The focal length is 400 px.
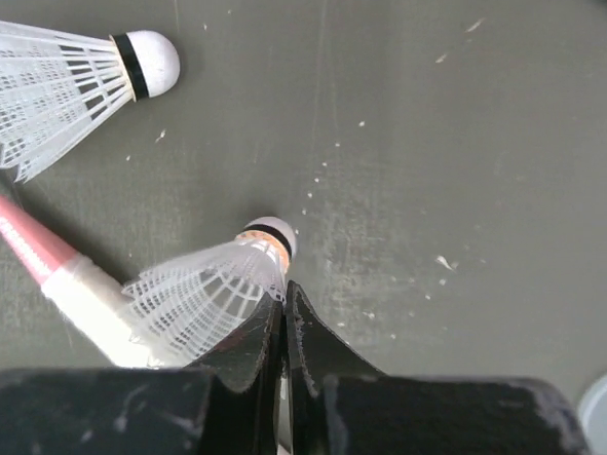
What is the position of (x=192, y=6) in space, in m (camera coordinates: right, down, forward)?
(-0.051, -0.102, 0.186)

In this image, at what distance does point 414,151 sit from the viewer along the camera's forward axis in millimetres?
210

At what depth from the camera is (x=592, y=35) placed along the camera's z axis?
0.214 metres

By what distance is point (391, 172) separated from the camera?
8.28 inches

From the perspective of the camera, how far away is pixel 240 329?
0.100m

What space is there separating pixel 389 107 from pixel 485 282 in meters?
0.111

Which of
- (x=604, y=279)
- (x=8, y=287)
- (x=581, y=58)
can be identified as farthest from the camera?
(x=604, y=279)

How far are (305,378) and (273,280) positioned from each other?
0.346 ft

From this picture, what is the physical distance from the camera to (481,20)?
0.205m

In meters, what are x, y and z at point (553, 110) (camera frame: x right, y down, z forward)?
(0.133, -0.063, 0.217)

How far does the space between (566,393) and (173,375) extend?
0.287 m

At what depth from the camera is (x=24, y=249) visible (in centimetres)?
17.3

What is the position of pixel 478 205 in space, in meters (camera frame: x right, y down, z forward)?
(0.095, -0.012, 0.219)

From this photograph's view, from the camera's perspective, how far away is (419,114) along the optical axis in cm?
20.8

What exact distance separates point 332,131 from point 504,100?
0.094m

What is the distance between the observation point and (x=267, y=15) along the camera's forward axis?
0.628 ft

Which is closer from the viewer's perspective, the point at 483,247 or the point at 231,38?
the point at 231,38

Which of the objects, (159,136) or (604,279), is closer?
(159,136)

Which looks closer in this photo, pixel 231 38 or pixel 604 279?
pixel 231 38

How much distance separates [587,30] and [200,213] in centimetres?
22.2

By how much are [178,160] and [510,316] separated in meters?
0.203

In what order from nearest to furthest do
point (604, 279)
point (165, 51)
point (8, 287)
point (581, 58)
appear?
point (165, 51), point (8, 287), point (581, 58), point (604, 279)

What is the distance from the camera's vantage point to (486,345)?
9.15 inches
